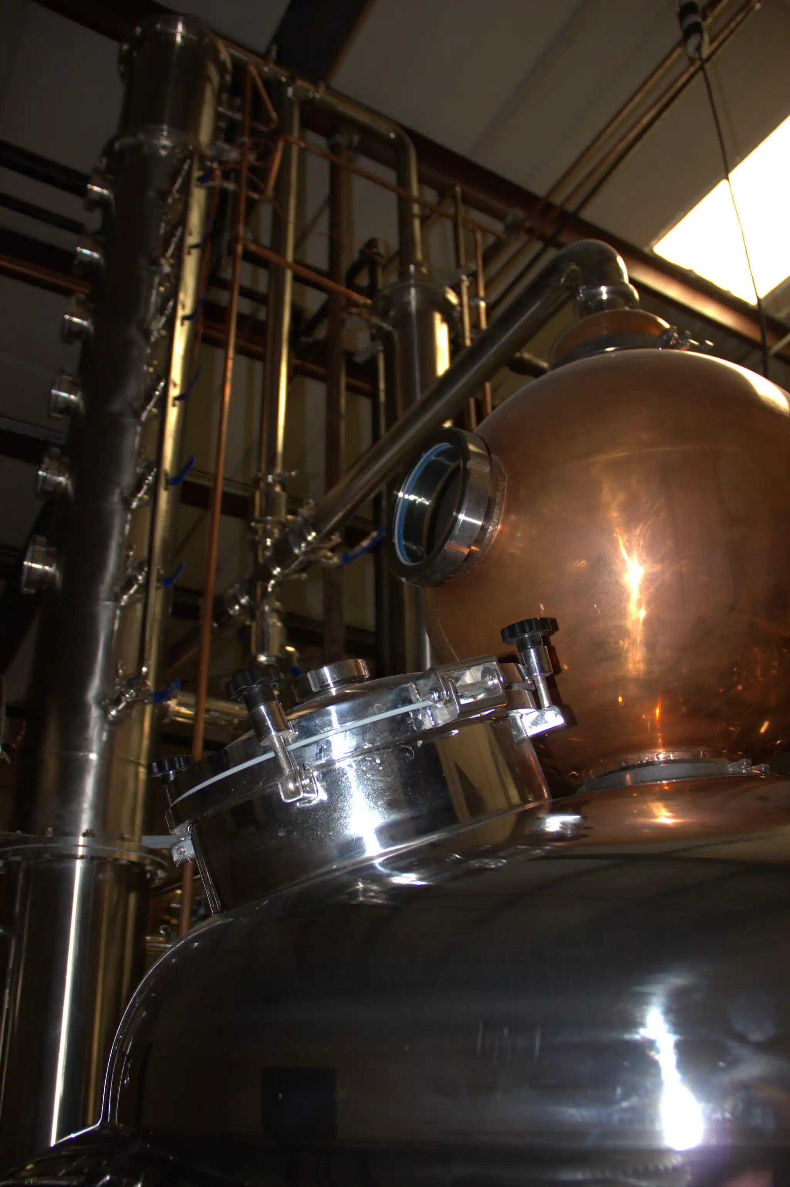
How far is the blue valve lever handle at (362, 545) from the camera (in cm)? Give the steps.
Edge pixels: (340, 563), (385, 531)
Actual size ≈ 9.0 cm
Apparent size = √((385 − 340)² + (563 − 531)²) = 55 px
Focal length ≈ 910 px
Distance from the camera = focal length × actual size / apparent size = 910 × 9.0 / 55 = 148.9 cm
